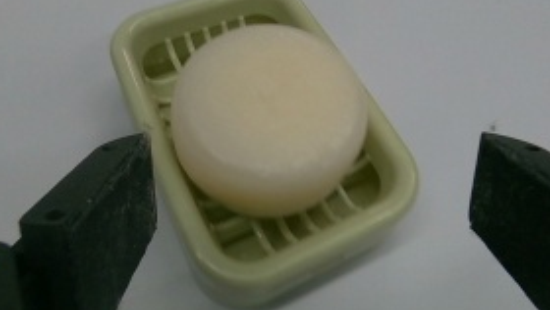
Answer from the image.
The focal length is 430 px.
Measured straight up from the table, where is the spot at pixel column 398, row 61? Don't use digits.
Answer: Zero inches
